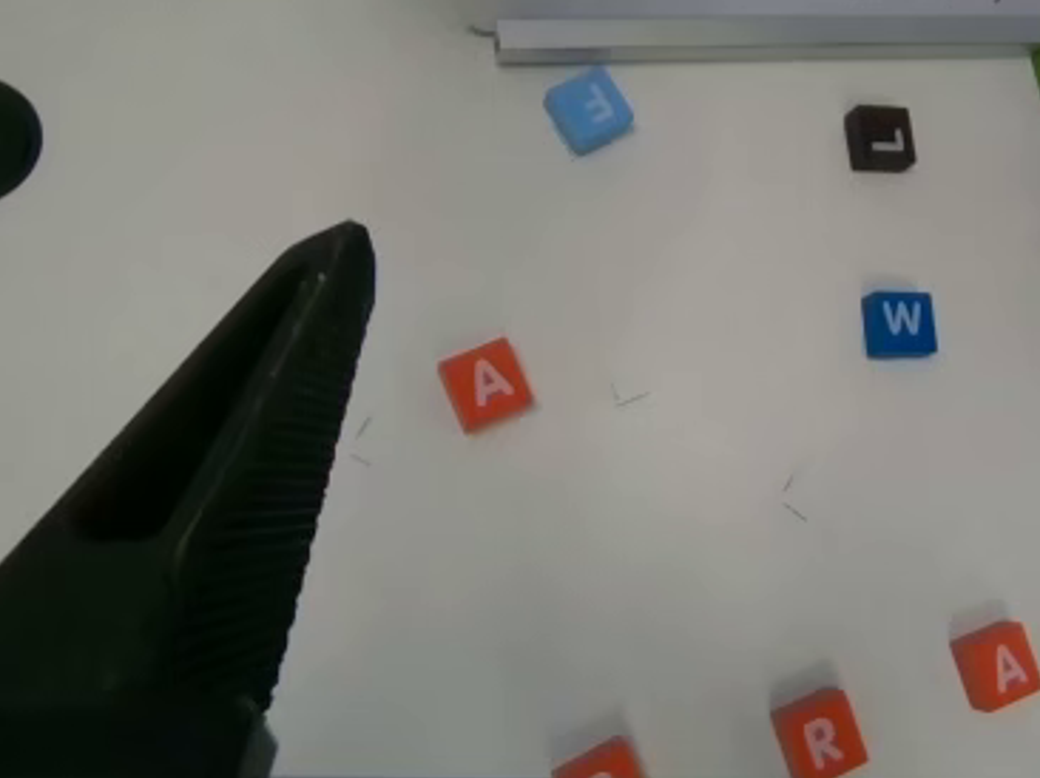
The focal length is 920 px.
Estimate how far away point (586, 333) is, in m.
0.404
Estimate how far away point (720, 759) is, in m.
0.369
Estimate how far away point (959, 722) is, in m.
0.398
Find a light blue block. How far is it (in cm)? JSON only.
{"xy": [583, 103], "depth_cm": 41.6}
